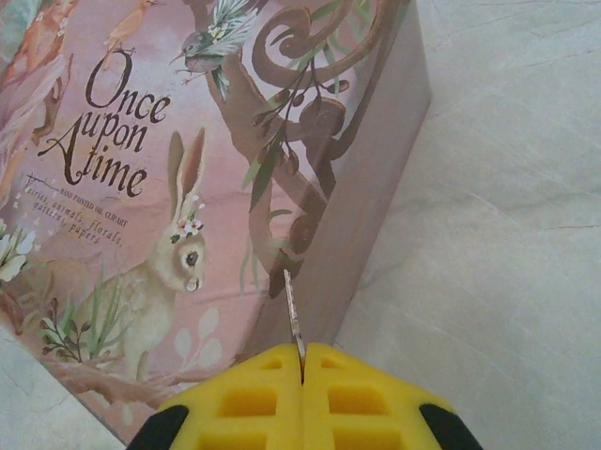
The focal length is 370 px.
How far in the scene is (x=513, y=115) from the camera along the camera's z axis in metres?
0.163

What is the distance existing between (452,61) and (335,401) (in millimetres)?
173

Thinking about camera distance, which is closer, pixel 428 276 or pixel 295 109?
pixel 295 109

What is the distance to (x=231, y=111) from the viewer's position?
0.118 meters

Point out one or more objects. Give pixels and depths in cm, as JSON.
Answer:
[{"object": "key", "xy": [294, 315], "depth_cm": 10.2}, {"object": "pink floral tin", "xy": [141, 187], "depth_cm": 12.6}]

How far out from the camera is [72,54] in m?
0.166

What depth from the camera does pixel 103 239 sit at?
0.417ft

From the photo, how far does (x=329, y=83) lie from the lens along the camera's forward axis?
0.108m

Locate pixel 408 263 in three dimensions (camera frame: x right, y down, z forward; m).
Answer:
(0.051, 0.017, 0.167)

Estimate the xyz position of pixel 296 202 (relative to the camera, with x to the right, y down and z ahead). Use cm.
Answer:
(0.0, -0.7, 10.3)

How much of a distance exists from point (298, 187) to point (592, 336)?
12.3 cm

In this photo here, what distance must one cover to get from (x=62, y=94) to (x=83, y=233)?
0.072 m

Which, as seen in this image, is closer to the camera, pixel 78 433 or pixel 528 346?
pixel 528 346

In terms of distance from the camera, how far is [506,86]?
16.7 centimetres

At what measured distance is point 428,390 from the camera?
15.2 cm

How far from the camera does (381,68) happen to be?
0.386 ft

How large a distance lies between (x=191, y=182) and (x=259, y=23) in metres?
0.058

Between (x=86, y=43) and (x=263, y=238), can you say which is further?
(x=86, y=43)
